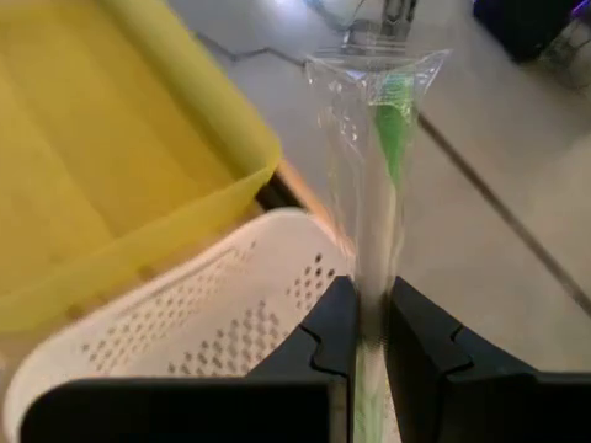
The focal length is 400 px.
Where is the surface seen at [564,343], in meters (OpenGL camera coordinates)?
(1.023, -0.468, -1.416)

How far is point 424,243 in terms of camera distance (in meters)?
1.426

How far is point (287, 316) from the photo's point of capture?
0.264 m

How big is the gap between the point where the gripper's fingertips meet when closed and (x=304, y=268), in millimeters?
132

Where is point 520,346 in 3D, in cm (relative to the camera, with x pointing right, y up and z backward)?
(80.1, -44.6, -134.4)

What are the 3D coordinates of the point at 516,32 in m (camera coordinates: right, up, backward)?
(1.277, 1.095, -2.178)

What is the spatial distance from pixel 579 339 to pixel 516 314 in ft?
1.025

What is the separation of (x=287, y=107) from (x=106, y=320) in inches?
57.43

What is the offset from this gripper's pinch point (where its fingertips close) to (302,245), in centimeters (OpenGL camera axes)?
(-1.7, 0.5, -11.6)

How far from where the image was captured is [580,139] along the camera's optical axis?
2087 millimetres

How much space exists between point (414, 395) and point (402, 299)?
0.86 inches

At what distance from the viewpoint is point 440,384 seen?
0.186 ft

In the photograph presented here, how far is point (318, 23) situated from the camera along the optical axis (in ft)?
6.071

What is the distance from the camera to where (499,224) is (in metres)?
1.586

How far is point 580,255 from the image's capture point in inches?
65.42

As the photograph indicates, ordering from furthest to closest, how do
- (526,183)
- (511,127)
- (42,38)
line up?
1. (511,127)
2. (526,183)
3. (42,38)

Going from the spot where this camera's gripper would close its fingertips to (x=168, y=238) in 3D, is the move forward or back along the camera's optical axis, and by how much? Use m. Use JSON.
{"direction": "forward", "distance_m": 0.121}

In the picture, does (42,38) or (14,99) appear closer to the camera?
(14,99)

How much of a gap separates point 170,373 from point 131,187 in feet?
0.411

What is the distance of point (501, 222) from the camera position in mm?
1596

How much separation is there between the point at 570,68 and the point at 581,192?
1065 millimetres

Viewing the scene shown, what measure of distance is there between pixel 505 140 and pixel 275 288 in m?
1.959

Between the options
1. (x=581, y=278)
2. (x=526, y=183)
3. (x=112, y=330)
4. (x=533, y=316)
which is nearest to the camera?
(x=112, y=330)

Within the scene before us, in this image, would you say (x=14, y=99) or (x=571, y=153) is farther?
(x=571, y=153)

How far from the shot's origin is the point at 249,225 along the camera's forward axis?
19.5 centimetres

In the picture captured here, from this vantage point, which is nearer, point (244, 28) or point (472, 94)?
point (244, 28)

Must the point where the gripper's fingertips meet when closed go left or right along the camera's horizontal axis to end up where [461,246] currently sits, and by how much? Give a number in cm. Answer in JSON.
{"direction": "right", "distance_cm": 61.3}
